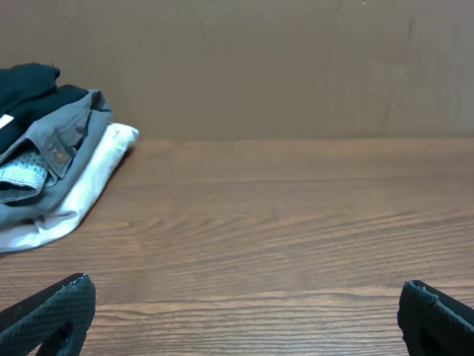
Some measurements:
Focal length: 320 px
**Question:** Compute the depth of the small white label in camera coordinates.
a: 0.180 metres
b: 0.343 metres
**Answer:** b: 0.343 metres

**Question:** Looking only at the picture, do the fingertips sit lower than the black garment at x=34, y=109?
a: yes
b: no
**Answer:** a: yes

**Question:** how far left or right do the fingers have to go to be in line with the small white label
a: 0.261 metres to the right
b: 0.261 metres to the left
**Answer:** b: 0.261 metres to the left

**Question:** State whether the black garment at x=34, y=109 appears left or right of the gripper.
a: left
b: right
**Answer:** a: left

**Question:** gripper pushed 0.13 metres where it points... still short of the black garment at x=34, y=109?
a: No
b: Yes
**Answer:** b: Yes

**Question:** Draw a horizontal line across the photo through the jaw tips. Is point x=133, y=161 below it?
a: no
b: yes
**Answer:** a: no

